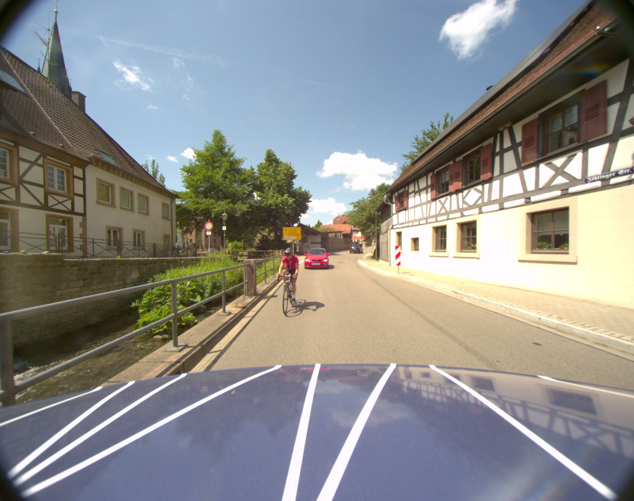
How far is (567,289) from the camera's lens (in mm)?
5380

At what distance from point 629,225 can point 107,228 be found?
2206 centimetres

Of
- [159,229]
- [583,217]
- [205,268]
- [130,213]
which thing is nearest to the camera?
[583,217]

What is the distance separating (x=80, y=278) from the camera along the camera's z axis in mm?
5906

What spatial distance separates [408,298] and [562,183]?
4776mm

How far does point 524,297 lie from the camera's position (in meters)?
6.17

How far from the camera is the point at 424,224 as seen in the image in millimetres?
11709

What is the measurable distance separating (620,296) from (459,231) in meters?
4.88

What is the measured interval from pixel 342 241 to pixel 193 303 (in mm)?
43314

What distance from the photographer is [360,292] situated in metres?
8.04

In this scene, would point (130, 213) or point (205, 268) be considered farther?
point (130, 213)

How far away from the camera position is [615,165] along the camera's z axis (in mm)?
4659

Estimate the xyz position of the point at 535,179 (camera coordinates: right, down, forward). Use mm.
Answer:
(6075, -2062, 6241)

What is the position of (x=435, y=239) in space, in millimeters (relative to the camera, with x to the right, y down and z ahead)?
(5594, -630, 10626)

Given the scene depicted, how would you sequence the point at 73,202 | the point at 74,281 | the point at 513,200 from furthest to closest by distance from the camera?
the point at 73,202, the point at 513,200, the point at 74,281

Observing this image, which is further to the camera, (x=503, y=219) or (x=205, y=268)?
(x=205, y=268)

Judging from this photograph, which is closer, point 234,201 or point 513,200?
point 513,200

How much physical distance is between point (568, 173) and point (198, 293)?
11097 mm

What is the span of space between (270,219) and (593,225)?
1330 inches

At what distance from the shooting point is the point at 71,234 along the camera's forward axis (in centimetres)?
1206

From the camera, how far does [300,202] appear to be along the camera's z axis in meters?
31.1

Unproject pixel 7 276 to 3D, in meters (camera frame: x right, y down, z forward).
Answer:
(-6.30, 0.47, 4.52)

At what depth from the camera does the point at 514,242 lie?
21.9ft
